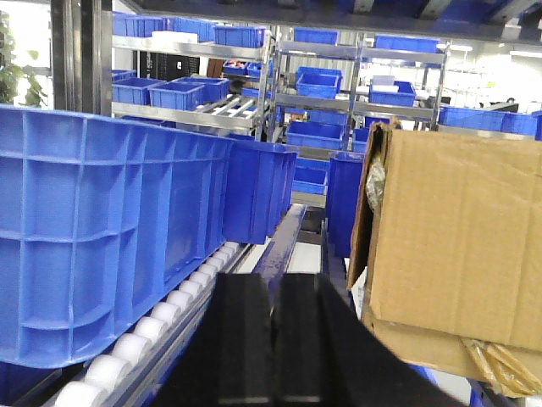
- Which of the two, pixel (71, 291) or pixel (343, 255), is further from the camera?
- Pixel (343, 255).
- Where in the image do you see a roller lane, and how far from the camera (in centimetres)?
- (160, 326), 38.0 cm
- Which lies at the greater depth: pixel (18, 202) or pixel (450, 184)?
- Pixel (450, 184).
- How distant is the big blue crate seen at (102, 246) from pixel (92, 293)? In centimetres, please.
- ~3.4 cm.
